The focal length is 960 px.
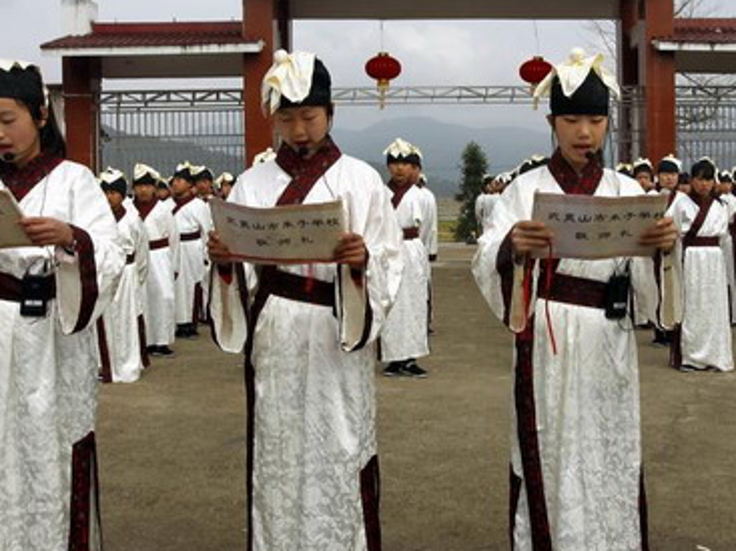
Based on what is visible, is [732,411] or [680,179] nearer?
[732,411]

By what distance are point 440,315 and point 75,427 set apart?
1090cm

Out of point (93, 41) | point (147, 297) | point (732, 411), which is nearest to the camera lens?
point (732, 411)

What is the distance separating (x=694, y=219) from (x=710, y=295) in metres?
0.78

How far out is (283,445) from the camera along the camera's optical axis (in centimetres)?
350

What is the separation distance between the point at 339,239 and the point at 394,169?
6555 millimetres

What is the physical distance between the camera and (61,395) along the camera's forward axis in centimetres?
364

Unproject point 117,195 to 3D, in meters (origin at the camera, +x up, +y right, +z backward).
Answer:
(0.78, -2.43, -9.52)

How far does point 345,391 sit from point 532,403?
68 centimetres

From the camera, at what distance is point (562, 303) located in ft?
11.3

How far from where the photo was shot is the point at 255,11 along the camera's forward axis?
17.3 m

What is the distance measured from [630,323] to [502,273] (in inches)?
20.5

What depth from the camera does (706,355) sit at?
8.92 m

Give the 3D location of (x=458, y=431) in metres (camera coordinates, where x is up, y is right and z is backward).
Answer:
(-1.10, 0.63, -6.69)

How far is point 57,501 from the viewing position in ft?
11.8

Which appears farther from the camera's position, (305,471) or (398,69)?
(398,69)

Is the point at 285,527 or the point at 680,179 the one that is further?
the point at 680,179

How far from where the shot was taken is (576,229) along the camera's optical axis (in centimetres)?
316

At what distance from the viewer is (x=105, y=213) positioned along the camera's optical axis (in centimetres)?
370

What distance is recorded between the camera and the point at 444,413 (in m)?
7.30

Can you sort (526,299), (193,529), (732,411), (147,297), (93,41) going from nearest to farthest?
(526,299) < (193,529) < (732,411) < (147,297) < (93,41)

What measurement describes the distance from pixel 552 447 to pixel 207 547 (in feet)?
6.47

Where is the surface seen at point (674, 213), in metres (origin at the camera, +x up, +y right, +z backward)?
(0.63, 3.09, -9.44)
